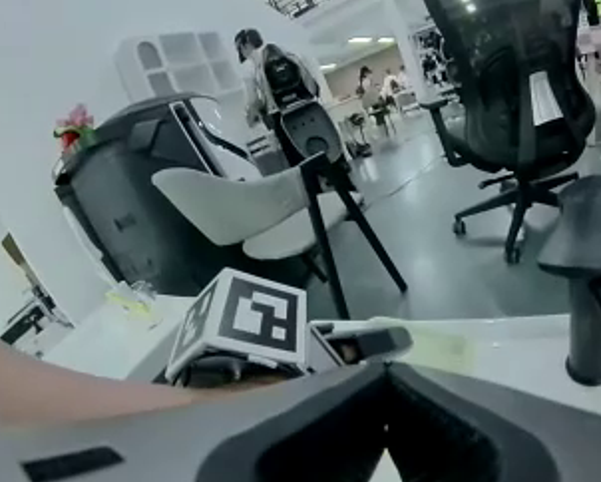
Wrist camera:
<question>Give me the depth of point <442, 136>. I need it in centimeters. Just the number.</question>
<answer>102.6</answer>
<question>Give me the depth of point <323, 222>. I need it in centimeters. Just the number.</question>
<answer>86.7</answer>
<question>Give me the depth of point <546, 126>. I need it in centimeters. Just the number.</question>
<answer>66.3</answer>
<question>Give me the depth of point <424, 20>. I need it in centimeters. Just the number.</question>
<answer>434.2</answer>
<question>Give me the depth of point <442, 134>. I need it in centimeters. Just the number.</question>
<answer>102.0</answer>
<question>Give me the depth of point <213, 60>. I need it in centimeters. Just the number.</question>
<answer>262.9</answer>
